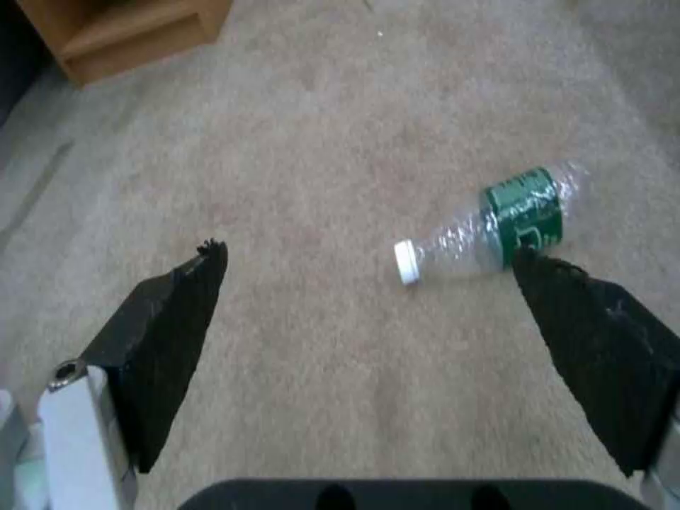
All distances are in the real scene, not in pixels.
Kindly provide the distance between the spot at 470,388 and the spot at 337,95. Reply in plain English.
Answer:
The Euclidean distance from the spot at 470,388 to the spot at 337,95 measures 40cm.
Tell me how far into the scene the spot at 470,388 sits, measured from the camera. Reply in plain English.
Answer:
In this image, the depth of the spot at 470,388 is roughly 29cm.
Please report the distance between the lens and the spot at 344,250. Reply in plain English.
Answer:
The distance between the lens and the spot at 344,250 is 39cm.
What's the distance between the spot at 588,446 and the spot at 620,307? Reply in plain English.
Answer:
The direct distance between the spot at 588,446 and the spot at 620,307 works out to 22cm.
What's the distance to the spot at 337,95 from the camera position? Reply in plain English.
Answer:
The distance from the camera to the spot at 337,95 comes out to 55cm.
